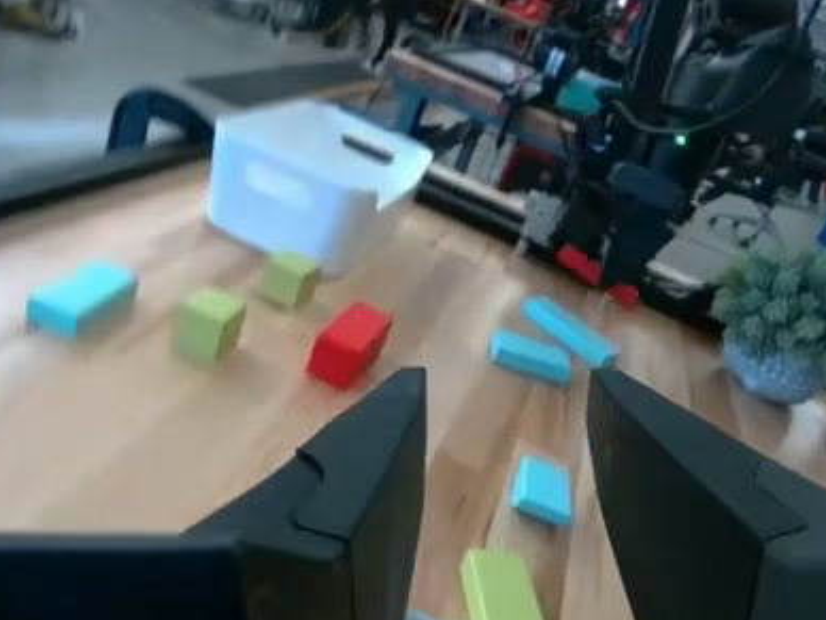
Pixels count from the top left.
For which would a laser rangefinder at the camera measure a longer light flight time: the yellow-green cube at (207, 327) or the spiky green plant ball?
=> The spiky green plant ball.
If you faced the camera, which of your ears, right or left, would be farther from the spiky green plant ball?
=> Right.
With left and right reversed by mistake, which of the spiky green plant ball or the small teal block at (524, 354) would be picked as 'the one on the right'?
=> The small teal block.
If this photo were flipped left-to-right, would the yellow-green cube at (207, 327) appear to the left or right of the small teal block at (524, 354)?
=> Right.
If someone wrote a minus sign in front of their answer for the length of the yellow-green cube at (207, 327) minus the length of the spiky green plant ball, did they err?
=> No.
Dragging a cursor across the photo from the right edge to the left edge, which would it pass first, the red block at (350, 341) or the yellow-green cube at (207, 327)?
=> The red block.
